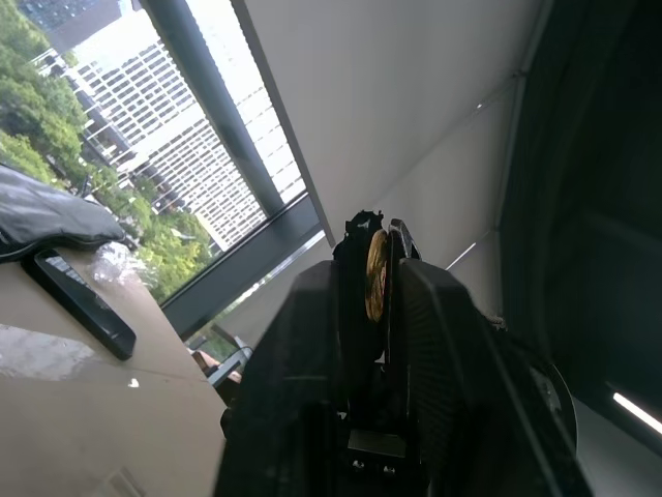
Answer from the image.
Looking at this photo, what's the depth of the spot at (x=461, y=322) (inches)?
Approximately 2.7 inches.
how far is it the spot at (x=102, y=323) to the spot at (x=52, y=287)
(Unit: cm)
I'd say 7.3 centimetres.
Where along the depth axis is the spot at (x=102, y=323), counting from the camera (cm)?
It's 50.6 centimetres away.
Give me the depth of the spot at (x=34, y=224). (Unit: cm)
That's 51.8 centimetres.
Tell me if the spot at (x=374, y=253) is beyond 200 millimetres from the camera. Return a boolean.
False
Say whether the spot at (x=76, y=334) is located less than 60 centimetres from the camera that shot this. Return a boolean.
True
